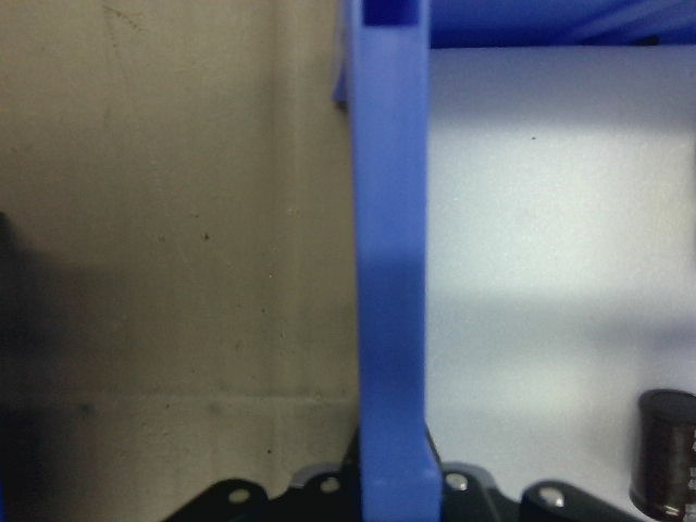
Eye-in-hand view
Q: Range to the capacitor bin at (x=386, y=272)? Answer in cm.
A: I'd estimate 9.1cm.
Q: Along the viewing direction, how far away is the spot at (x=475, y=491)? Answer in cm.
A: That's 12.1cm.
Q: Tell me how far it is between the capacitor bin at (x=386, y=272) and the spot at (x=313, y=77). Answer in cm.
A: Somewhere around 13.7cm.
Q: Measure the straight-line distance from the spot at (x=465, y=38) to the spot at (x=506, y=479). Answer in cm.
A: I'd say 15.8cm.
